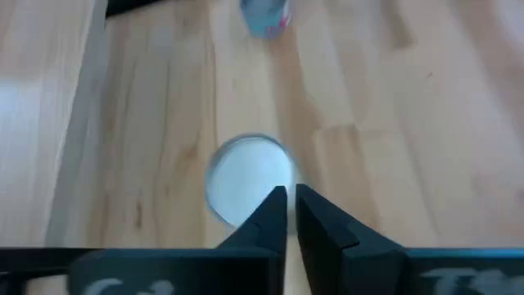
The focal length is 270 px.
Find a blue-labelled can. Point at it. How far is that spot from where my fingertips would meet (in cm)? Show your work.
Where the fingertips would meet: at (289, 196), depth ≈ 11.0 cm
Blue-labelled can: at (266, 15), depth ≈ 32.8 cm
Ahead = object depth - fingertip depth = 32.8 - 11.0 = 21.8 cm
Right of the fingertips ≈ -0.8 cm
Down from the fingertips ≈ -18.7 cm
Total distance = √(ahead² + right² + down²) = √(21.8² + (-0.8)² + (-18.7)²) = 28.7 cm
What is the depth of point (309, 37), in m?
0.337
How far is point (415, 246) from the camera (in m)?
0.232
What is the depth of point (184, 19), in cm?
40.1
